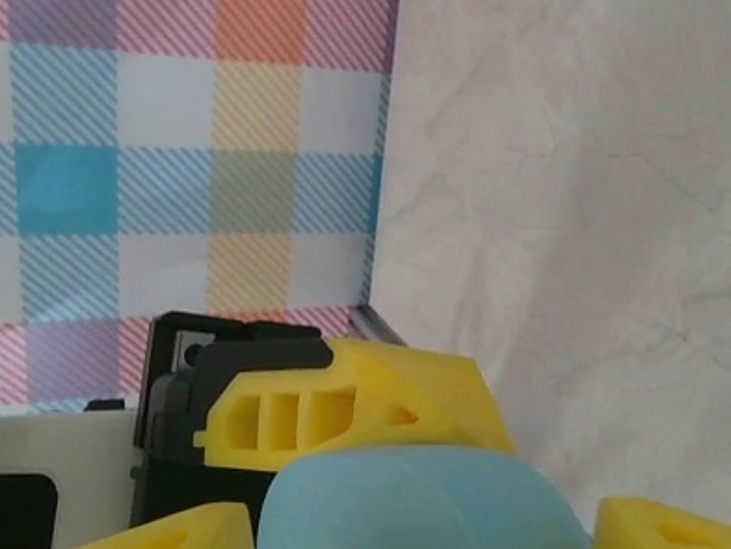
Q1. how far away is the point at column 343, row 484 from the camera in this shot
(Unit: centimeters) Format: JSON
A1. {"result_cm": 10.2}

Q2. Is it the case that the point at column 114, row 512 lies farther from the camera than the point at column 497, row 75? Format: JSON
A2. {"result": false}

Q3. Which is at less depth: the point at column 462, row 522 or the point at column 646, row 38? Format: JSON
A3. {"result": "point at column 462, row 522"}

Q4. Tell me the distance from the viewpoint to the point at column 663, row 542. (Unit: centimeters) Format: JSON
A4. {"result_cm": 7.5}

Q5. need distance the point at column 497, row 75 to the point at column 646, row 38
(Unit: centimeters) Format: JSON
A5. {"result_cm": 15.5}

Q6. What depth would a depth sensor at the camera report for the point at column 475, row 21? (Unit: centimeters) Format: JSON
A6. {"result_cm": 55.9}

